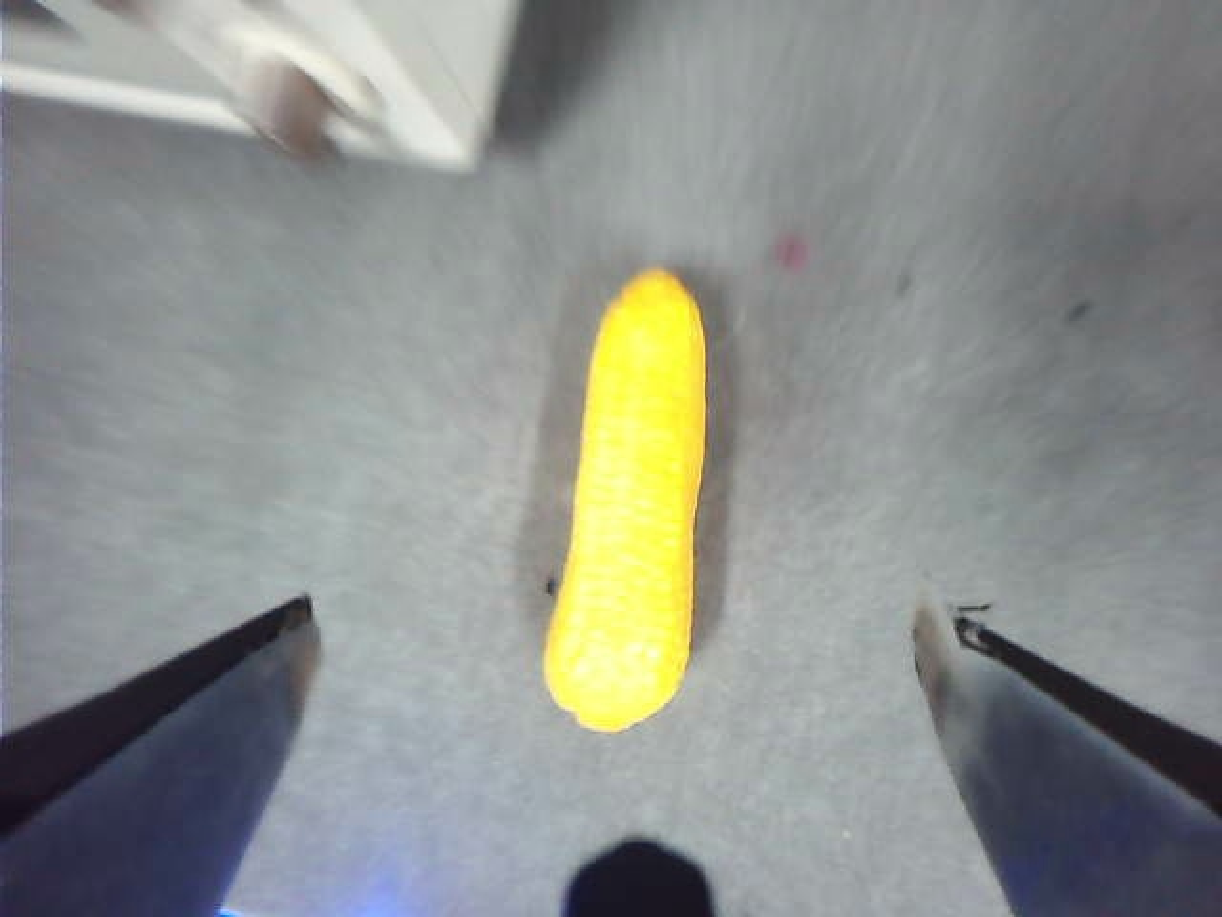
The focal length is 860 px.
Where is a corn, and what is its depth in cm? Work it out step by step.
Position in the image: (631, 501)
Endpoints: (605, 730), (676, 277)
Size in pixels = sqrt((676 - 605)**2 + (730 - 277)**2) = 459 px
True size ~ 13.8 cm
Depth = focal length * true size / size in pixels = 860 * 13.8 / 459 = 25.9 cm
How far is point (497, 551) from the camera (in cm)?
28.6
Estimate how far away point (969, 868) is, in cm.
27.0
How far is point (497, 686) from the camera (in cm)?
28.4
